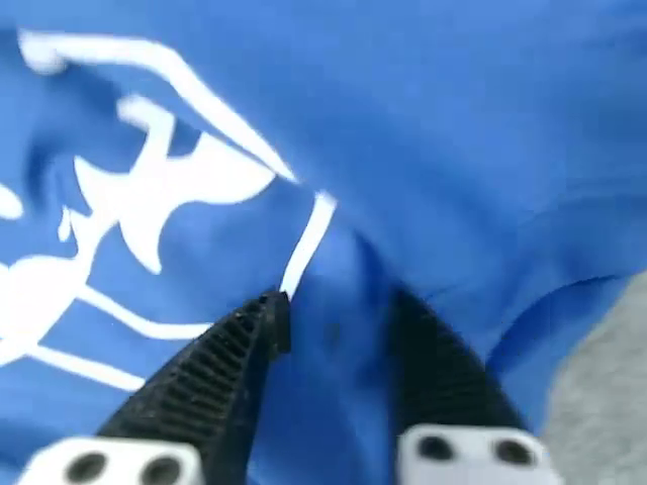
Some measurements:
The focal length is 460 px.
[request] How far apart are the spot at pixel (577, 412) and the spot at pixel (96, 29) in real space, point to point?
A. 325 mm B. 183 mm
[reply] B.
[request] How far apart are the spot at pixel (438, 441) and the spot at pixel (374, 222) in real space, point to point?
A. 129 mm B. 62 mm C. 30 mm D. 14 mm
[reply] B.
[request] How far apart are the spot at pixel (146, 402) and the spot at pixel (613, 18) in real space, point to point?
A. 86 mm B. 136 mm
[reply] B.
